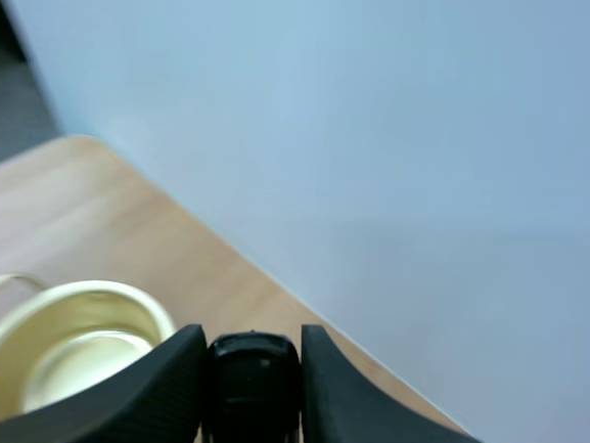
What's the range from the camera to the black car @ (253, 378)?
10.0 cm

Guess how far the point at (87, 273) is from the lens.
46.7 cm

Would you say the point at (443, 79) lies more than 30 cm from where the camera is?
No

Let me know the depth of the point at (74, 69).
53.7 cm

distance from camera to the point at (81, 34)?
46.3 cm

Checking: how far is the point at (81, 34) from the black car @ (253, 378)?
50.4 cm

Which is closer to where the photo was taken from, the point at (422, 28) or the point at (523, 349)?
The point at (422, 28)

